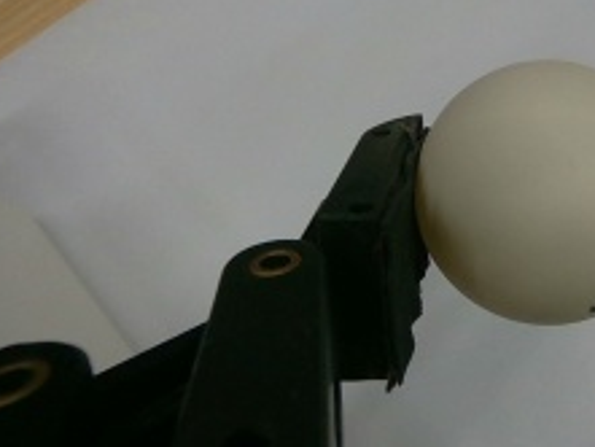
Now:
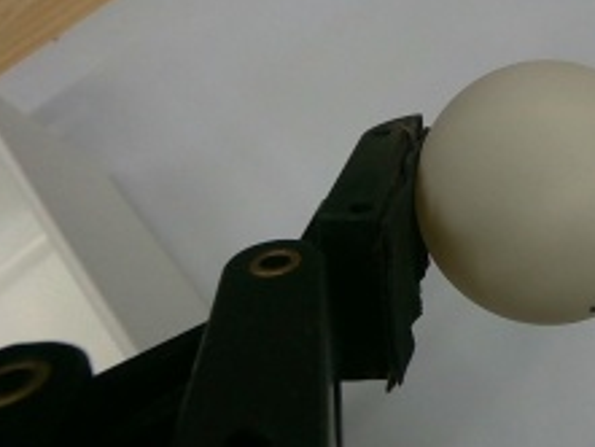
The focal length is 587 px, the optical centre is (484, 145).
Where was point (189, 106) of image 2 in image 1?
[128, 143]
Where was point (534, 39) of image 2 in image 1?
[489, 66]
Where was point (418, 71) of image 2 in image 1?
[369, 102]
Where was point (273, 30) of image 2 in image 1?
[217, 61]
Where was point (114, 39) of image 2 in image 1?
[48, 71]
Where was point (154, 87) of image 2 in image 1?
[91, 123]
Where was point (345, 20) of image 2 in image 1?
[294, 48]
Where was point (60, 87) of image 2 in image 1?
out of view
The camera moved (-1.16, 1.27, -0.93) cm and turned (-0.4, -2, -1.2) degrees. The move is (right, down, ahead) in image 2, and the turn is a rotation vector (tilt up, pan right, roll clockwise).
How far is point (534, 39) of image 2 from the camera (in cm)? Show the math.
In image 1: (489, 66)
Lens distortion: small
With the camera's turn undone = (489, 66) rotated by (0.4, 2, 1.2) degrees = (511, 62)
Shift in x = 511 − 534 = -23 px
Pixels from centre = 511 − 484 = 27 px
Depth = (focal length × move right − pixels from centre × move ahead) / shift = (587 × (-1.16) − 27 × (-0.93)) / (-23) = (-680.92 − (-25.11)) / (-23) = -655.81 / (-23) = 28.5 cm
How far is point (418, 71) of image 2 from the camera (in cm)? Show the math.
In image 1: (369, 102)
Lens distortion: small
With the camera's turn undone = (369, 102) rotated by (0.4, 2, 1.2) degrees = (391, 96)
Shift in x = 391 − 418 = -27 px
Pixels from centre = 391 − 484 = -93 px
Depth = (focal length × move right − pixels from centre × move ahead) / shift = (587 × (-1.16) − (-93) × (-0.93)) / (-27) = (-680.92 − 86.49) / (-27) = -767.41 / (-27) = 28.4 cm
